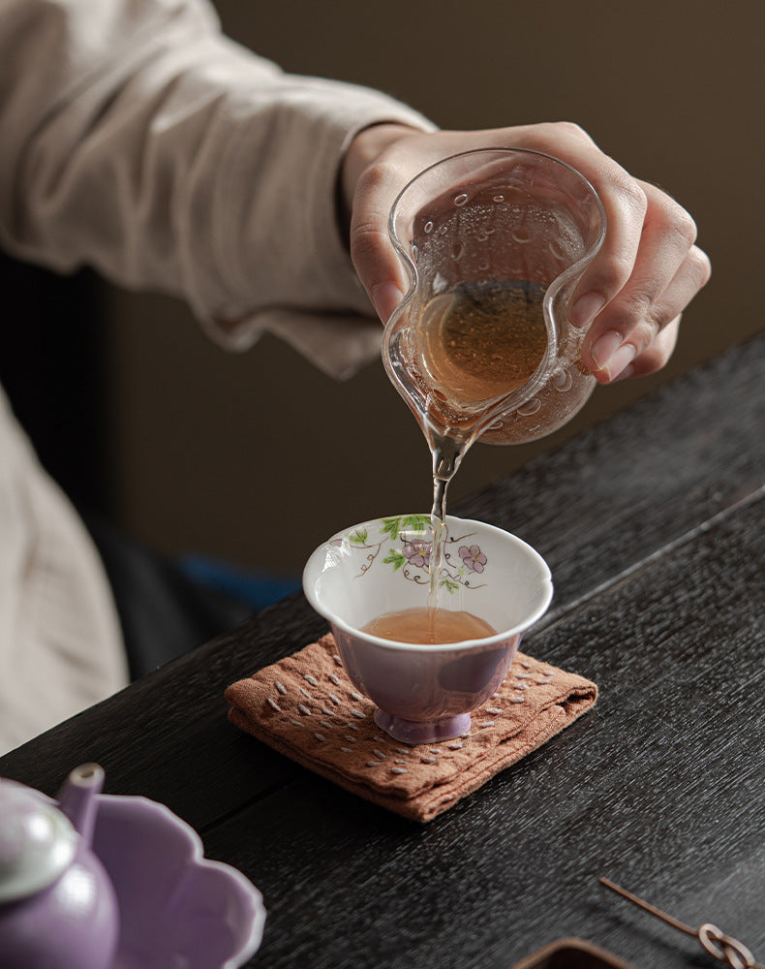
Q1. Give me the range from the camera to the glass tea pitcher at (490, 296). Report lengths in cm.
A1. 54.8cm.

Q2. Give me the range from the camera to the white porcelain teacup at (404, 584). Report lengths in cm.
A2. 53.9cm.

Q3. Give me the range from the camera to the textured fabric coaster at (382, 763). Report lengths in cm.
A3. 50.3cm.

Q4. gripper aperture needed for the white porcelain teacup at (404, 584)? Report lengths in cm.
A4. 6.7cm.

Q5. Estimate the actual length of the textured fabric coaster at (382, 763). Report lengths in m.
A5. 0.106m.

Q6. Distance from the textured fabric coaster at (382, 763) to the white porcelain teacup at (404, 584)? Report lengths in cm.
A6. 6.1cm.

